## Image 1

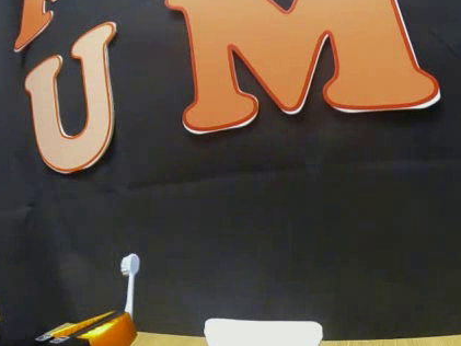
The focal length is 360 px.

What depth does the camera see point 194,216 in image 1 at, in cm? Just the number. 52.7
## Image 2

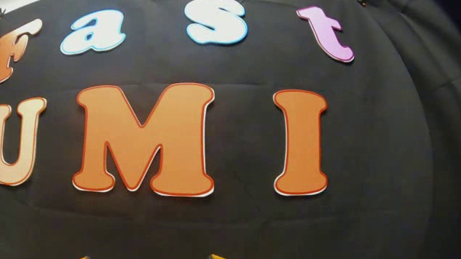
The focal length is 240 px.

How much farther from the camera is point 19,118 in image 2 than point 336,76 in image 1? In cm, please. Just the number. 7.0
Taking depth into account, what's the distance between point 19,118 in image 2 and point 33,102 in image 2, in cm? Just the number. 7.9
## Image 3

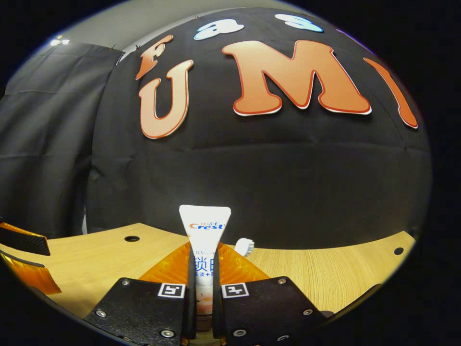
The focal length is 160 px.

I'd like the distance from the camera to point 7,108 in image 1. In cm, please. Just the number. 73.4
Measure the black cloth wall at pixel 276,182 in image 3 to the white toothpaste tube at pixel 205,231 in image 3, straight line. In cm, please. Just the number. 23.0
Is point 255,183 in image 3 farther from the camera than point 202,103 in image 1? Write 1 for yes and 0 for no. 0
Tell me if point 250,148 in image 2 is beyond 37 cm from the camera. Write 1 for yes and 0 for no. 1
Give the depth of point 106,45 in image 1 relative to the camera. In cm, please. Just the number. 57.9
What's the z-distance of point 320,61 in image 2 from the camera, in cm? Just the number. 65.0
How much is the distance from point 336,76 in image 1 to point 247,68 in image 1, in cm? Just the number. 11.9
